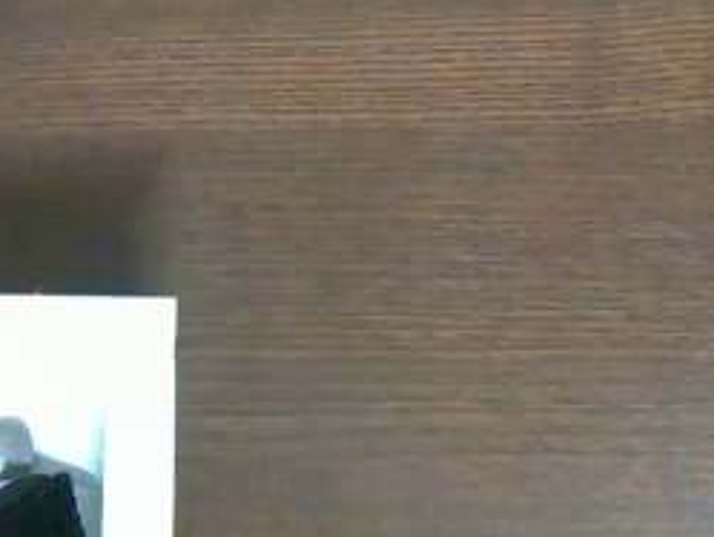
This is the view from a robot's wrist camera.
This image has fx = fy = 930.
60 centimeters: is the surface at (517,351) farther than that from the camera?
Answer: No.
